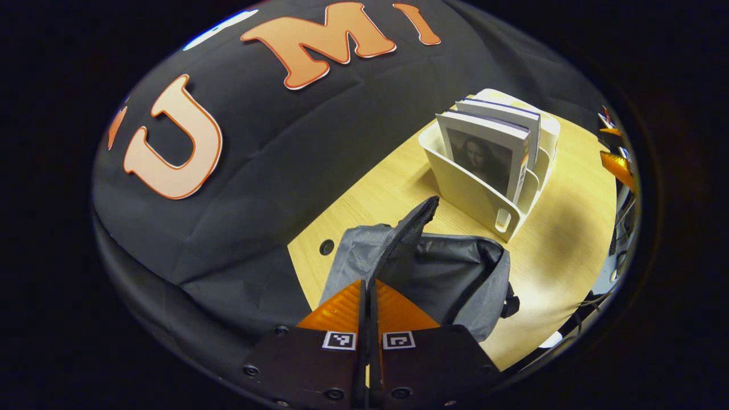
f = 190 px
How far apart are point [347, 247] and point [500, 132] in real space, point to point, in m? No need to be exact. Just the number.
0.42
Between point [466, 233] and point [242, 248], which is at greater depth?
point [242, 248]
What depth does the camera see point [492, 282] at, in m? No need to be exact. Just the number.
0.23
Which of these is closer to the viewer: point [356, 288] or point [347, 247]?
point [356, 288]
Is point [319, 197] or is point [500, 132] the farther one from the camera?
point [319, 197]
